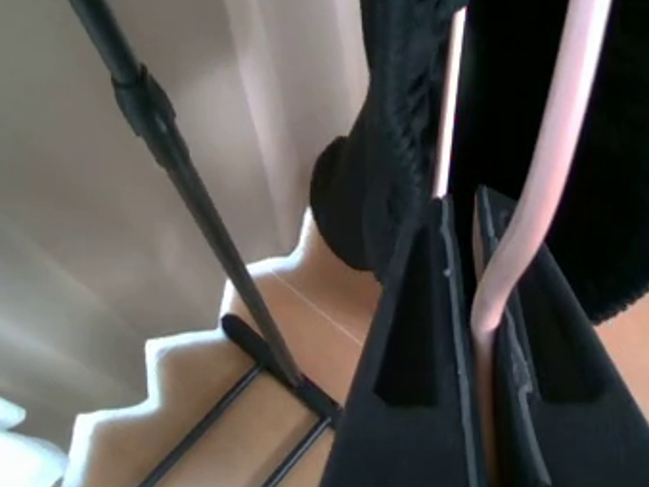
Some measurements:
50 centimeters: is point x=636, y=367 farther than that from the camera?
Yes.

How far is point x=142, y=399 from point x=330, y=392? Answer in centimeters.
33.8 centimeters.

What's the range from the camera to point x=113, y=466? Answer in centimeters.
118.7 centimeters.

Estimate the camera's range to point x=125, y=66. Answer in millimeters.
421 millimeters.

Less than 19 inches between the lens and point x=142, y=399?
No.

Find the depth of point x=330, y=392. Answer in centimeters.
119.1 centimeters.

